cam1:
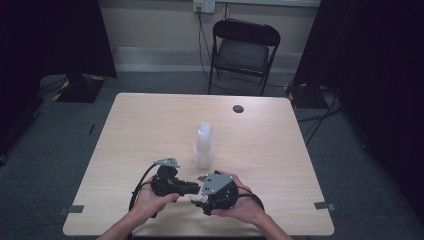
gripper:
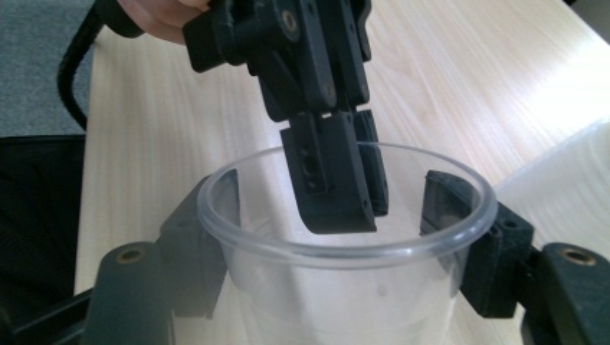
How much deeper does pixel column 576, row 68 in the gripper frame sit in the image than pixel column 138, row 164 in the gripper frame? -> 177 millimeters
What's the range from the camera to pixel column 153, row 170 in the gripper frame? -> 185 millimeters
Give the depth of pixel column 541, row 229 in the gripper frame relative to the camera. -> 155 millimeters
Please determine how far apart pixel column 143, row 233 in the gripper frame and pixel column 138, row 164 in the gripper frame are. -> 44 millimeters
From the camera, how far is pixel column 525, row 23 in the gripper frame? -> 393 millimeters
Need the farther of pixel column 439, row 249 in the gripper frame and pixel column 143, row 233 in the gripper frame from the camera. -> pixel column 143, row 233 in the gripper frame
